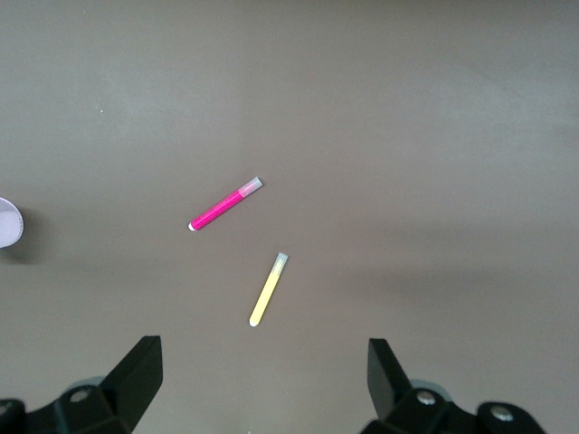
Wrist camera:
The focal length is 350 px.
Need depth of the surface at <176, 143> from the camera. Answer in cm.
It's 53.3 centimeters away.

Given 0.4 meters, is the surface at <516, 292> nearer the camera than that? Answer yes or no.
No

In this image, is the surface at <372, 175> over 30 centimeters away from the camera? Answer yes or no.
Yes

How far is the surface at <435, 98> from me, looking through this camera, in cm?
The surface at <435, 98> sits about 51.9 centimeters away.

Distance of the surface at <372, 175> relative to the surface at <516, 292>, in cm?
About 31.3 centimeters apart.

